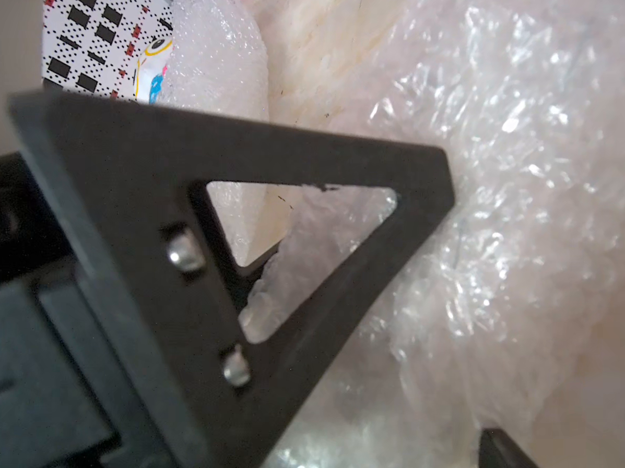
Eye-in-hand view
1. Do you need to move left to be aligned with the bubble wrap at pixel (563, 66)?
no
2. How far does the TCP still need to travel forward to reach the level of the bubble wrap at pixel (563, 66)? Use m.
approx. 0.034 m
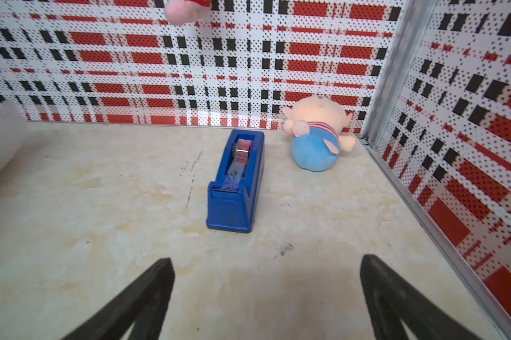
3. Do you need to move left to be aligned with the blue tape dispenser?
yes
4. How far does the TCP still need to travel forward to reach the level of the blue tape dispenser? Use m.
approx. 0.133 m
